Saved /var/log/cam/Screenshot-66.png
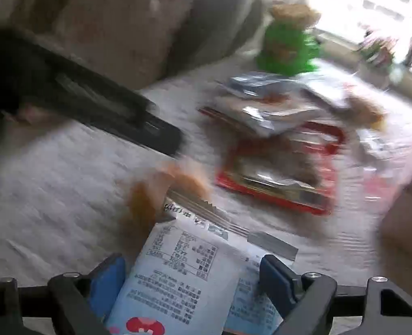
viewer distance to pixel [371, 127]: 31.2cm
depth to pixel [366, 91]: 39.2cm
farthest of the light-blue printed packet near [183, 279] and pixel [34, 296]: the light-blue printed packet near [183, 279]
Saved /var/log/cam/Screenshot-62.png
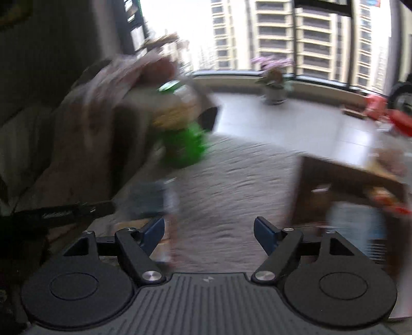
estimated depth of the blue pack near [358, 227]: 17.0cm
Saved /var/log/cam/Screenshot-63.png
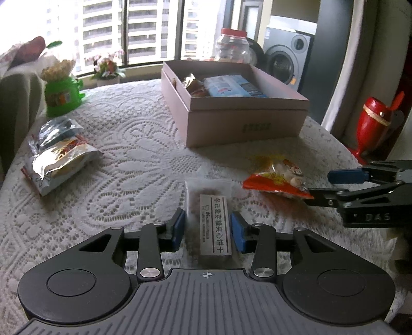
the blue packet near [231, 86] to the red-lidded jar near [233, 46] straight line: 16.5cm
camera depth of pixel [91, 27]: 154.5cm
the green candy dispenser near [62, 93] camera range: 26.8cm
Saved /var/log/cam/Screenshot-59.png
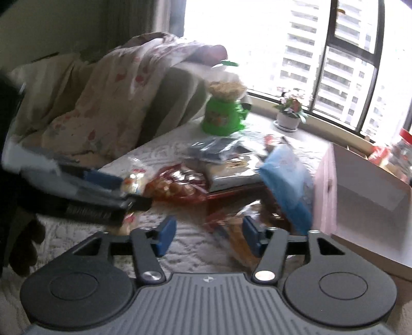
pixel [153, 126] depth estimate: 42.5cm
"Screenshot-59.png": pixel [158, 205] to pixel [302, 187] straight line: 17.6cm
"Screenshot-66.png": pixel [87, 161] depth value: 24.1cm
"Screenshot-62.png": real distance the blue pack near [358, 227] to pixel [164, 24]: 296.9cm
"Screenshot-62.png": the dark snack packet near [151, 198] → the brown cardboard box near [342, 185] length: 29.1cm
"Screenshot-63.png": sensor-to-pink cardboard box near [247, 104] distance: 22.6cm
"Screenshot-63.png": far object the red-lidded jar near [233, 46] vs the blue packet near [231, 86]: the red-lidded jar
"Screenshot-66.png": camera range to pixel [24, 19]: 60.2cm
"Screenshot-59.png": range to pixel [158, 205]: 22.2cm
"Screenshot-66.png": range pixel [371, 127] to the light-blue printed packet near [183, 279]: 29.3cm
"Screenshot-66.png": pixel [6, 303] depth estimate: 6.5cm
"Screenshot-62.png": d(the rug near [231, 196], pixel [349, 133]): 166.6cm
